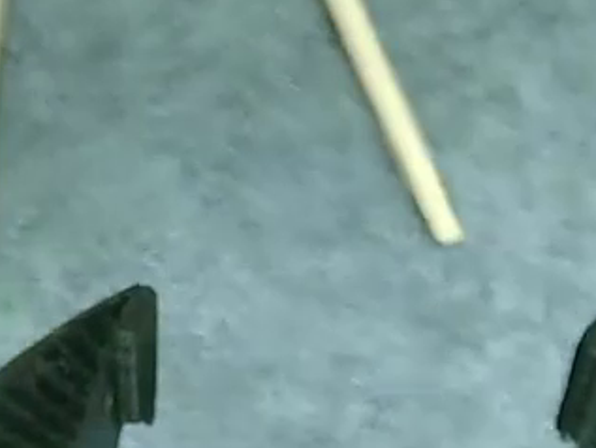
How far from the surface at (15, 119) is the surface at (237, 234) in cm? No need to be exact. Around 5 cm
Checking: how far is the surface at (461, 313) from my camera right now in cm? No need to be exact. Around 18 cm
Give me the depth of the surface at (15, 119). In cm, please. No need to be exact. Around 17 cm
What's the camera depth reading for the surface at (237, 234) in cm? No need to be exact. Around 18 cm
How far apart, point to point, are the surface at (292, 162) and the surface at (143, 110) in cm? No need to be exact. Around 3 cm
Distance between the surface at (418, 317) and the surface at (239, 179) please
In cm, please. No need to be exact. Around 5 cm
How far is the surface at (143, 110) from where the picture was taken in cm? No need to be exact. Around 17 cm
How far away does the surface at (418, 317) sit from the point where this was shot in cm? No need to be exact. Around 18 cm
